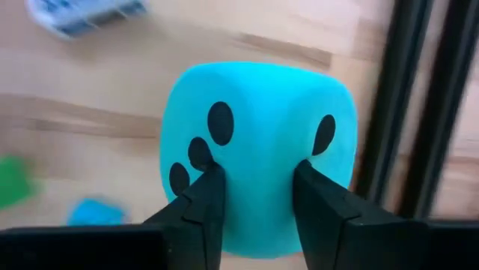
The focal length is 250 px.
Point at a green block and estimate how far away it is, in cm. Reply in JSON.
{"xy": [16, 187], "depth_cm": 17.9}
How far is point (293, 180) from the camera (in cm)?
9.6
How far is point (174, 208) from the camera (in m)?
0.07
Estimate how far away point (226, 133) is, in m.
0.10
